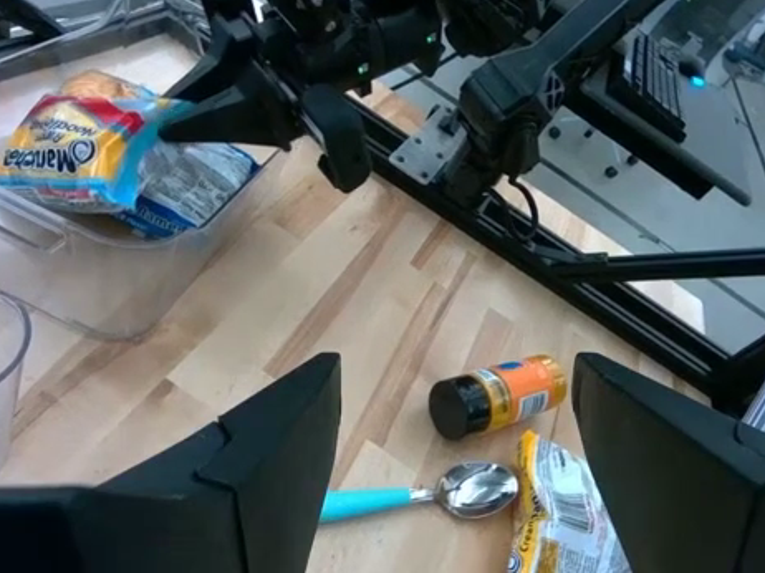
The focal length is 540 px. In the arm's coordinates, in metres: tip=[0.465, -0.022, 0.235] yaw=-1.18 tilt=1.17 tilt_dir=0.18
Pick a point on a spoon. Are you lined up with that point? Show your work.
Spoon: at (477, 489)
Spot straight below the gripper: below the image
Gap right in the image ≈ 0.146 m
Gap up in the image ≈ 0.090 m
Image right, in the arm's axes = (cos(yaw), sin(yaw)) = (cos(-1.18), sin(-1.18)) = (0.381, -0.925)
Image up, in the arm's axes = (-sin(yaw), cos(yaw)) = (0.925, 0.381)
Move = gap right · image right + gap up · image up = 0.146 · (0.381, -0.925) + 0.090 · (0.925, 0.381) = (0.139, -0.101) m
New position = tip + move = (0.465, -0.022) + (0.139, -0.101) = (0.604, -0.123) m
Distance to move = √(0.139² + (-0.101)²) = 0.172 m
Lined up (within 0.02 m)? 0.172 ≥ 0.02, so no
